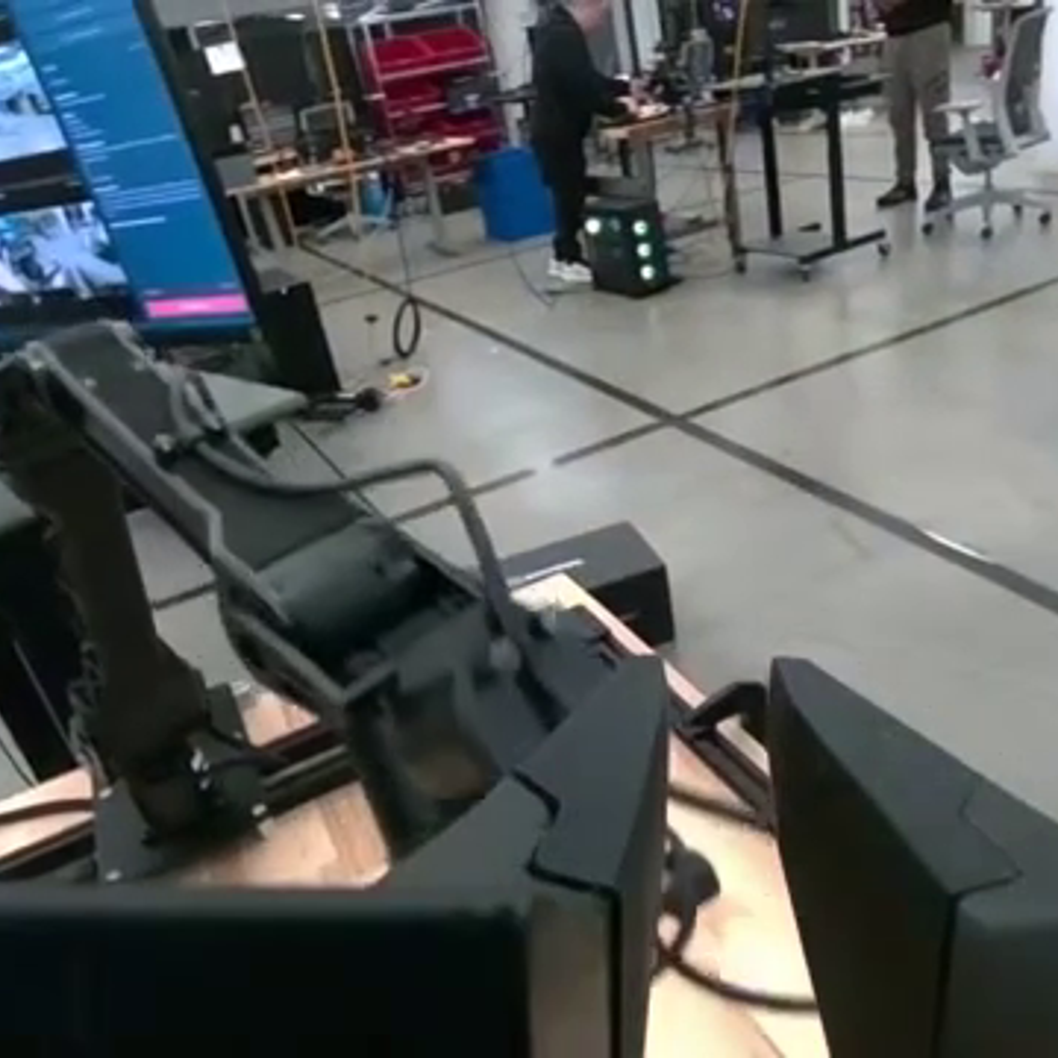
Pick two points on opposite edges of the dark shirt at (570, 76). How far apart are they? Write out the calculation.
Real size ≈ 35.9 cm
Endpoints: (533, 76), (606, 76)
Size in the image = 606 − 533 = 73 px
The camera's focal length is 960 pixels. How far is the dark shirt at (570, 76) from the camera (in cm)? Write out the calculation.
Depth = focal length × real size ÷ size in the image = 960 × 35.9 ÷ 73 = 472.1 cm
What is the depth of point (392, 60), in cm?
559.6
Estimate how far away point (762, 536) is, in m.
2.823
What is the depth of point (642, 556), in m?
2.327
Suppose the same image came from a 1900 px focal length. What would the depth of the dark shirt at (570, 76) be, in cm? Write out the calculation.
Depth = focal length × real size ÷ size in the image = 1900 × 35.9 ÷ 73 = 934.4 cm
